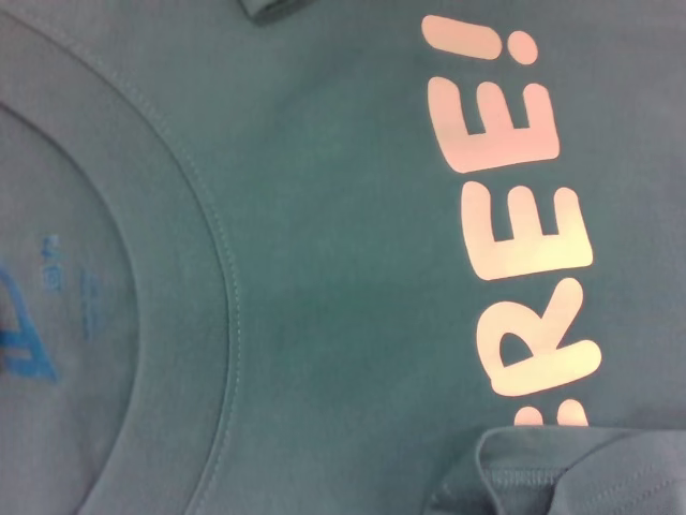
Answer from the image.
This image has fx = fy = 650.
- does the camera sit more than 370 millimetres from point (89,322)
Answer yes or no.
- no
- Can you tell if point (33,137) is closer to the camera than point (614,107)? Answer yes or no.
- yes
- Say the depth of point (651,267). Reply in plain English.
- Along the camera's viewing axis, point (651,267) is 256 millimetres out.
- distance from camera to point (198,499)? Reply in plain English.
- From the lens, point (198,499) is about 172 millimetres away.
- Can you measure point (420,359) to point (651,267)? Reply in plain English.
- Taking depth into account, point (420,359) and point (651,267) are 111 millimetres apart.
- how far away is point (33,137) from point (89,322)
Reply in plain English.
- Point (33,137) lies at a distance from point (89,322) of about 52 millimetres.
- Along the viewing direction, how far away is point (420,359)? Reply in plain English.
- The distance from the camera to point (420,359) is 207 millimetres.
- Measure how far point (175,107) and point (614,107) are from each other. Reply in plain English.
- The distance separating point (175,107) and point (614,107) is roughly 178 millimetres.
